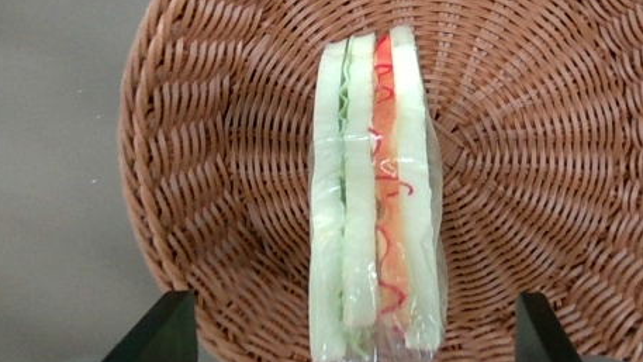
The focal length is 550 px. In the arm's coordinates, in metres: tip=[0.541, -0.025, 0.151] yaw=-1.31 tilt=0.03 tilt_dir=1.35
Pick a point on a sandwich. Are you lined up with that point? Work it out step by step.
Sandwich: at (376, 203)
Going straight down, the gripper lands at: (370, 250)
Offset right in the image ≈ 0.002 m
Offset up in the image ≈ 0.014 m
Image right, in the arm's axes = (cos(yaw), sin(yaw)) = (cos(-1.31), sin(-1.31)) = (0.258, -0.966)
Image up, in the arm's axes = (-sin(yaw), cos(yaw)) = (0.966, 0.258)
Move = offset right × image right + offset up × image up = 0.002 × (0.258, -0.966) + 0.014 × (0.966, 0.258) = (0.014, 0.002) m
Goal = tip + move = (0.541, -0.025) + (0.014, 0.002) = (0.555, -0.023) m
Distance to move = √(0.014² + 0.002²) = 0.014 m
Lined up (within 0.02 m)? 0.014 < 0.02, so yes
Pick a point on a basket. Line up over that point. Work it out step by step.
Basket: at (580, 62)
Going straight down, the gripper lands at: (370, 250)
Offset right in the image ≈ 0.102 m
Offset up in the image ≈ 0.065 m
Image right, in the arm's axes = (cos(yaw), sin(yaw)) = (cos(-1.31), sin(-1.31)) = (0.258, -0.966)
Image up, in the arm's axes = (-sin(yaw), cos(yaw)) = (0.966, 0.258)
Move = offset right × image right + offset up × image up = 0.102 × (0.258, -0.966) + 0.065 × (0.966, 0.258) = (0.089, -0.082) m
Goal = tip + move = (0.541, -0.025) + (0.089, -0.082) = (0.630, -0.107) m
Distance to move = √(0.089² + (-0.082)²) = 0.121 m
Lined up before the move (within 0.02 m)? 0.121 ≥ 0.02, so no
